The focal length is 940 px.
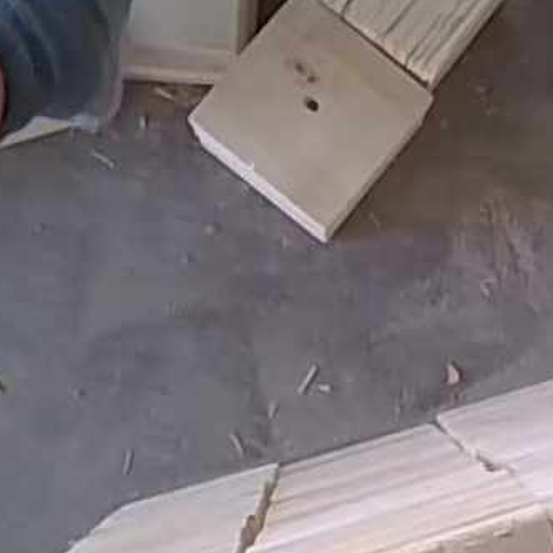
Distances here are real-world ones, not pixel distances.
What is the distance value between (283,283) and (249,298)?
0.068ft

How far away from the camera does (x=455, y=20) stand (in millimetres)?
460

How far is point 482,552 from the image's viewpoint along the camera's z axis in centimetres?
23.7

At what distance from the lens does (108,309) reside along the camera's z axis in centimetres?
54.6

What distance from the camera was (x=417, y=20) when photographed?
0.463 metres

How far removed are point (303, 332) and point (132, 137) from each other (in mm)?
151

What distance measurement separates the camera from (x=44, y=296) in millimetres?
549

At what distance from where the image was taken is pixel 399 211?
543mm

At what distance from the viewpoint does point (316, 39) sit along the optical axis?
480 mm

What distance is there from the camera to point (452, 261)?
0.539 m

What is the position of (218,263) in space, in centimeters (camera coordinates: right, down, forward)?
(-3.2, -0.8, 54.7)

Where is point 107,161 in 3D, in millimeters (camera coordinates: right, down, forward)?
(-96, -66, 553)

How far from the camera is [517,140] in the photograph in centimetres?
54.5

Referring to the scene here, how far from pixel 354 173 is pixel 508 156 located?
0.122 m

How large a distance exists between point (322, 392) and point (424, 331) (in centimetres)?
6.8

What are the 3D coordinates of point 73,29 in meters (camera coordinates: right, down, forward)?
(-0.086, -0.107, 0.416)
